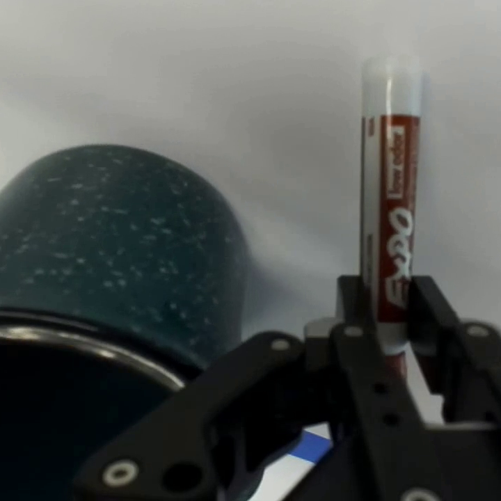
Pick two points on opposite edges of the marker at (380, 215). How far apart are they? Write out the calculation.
Actual size: about 1.8 cm
Edge pixels: (361, 215), (415, 216)
Size in the image = sqrt((415 - 361)^2 + (216 - 215)^2) = 54 px
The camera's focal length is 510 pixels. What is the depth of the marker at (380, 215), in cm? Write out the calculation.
Depth = focal length * actual size / size in the image = 510 * 1.8 / 54 = 17.0 cm
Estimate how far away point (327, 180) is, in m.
0.189
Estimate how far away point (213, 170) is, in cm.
18.5
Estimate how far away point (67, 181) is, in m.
0.152
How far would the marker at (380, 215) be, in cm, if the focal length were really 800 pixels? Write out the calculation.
Depth = focal length * actual size / size in the image = 800 * 1.8 / 54 = 26.7 cm
